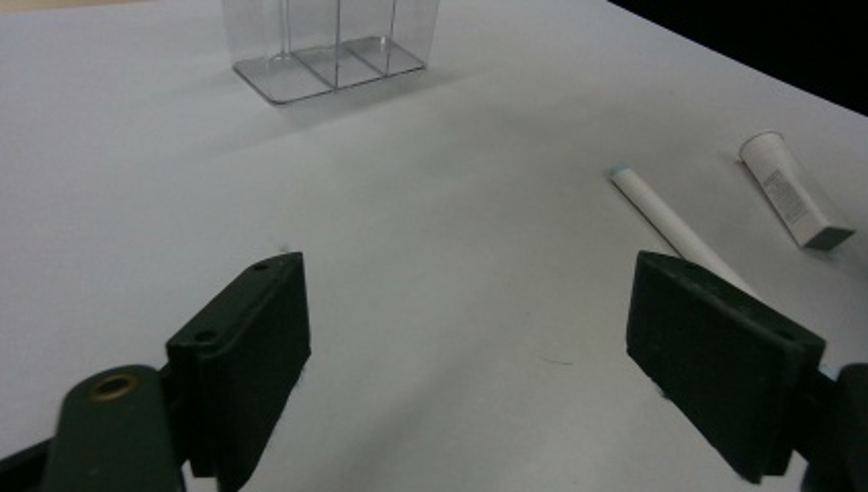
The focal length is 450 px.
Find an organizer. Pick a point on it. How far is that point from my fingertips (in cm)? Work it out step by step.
Where the fingertips would meet: pixel (471, 275), depth ≈ 11.4 cm
Organizer: pixel (312, 46), depth ≈ 25.1 cm
Forward = object depth − fingertip depth = 25.1 − 11.4 = 13.7 cm
Right of the fingertips ≈ -7.9 cm
Down from the fingertips ≈ -12.1 cm
Straight-line distance = √(forward² + right² + down²) = √(13.7² + (-7.9)² + (-12.1)²) = 19.9 cm
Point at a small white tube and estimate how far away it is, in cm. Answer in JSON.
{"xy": [662, 216], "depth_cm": 24.1}
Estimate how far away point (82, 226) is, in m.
0.18
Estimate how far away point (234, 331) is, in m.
0.07
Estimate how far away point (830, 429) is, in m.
0.06
